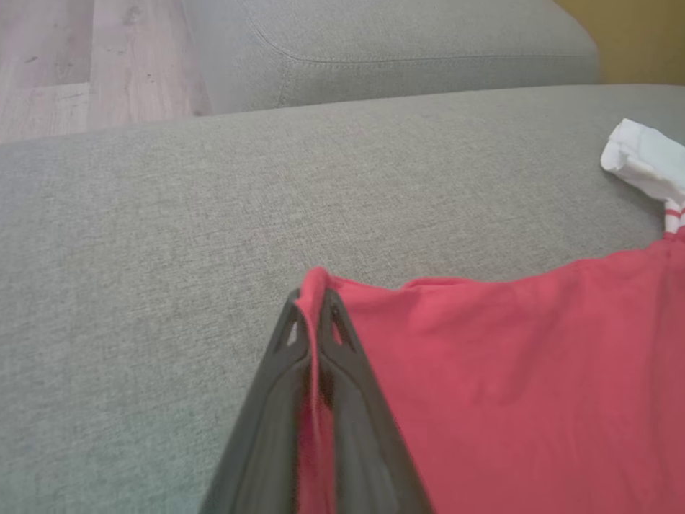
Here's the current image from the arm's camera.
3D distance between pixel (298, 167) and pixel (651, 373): 19.6 cm
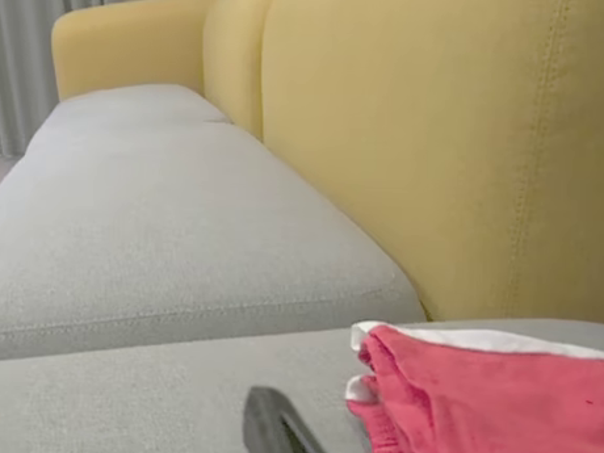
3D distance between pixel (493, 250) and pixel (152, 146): 78.7 cm
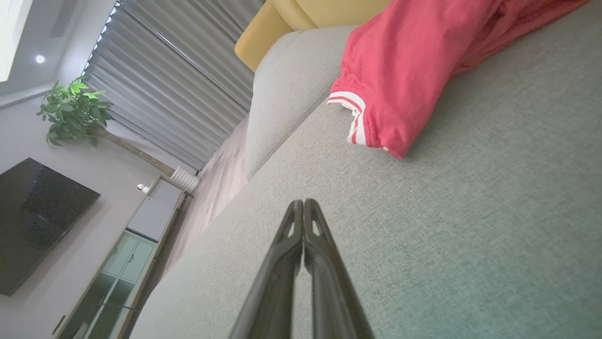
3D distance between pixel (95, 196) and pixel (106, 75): 194.5 cm
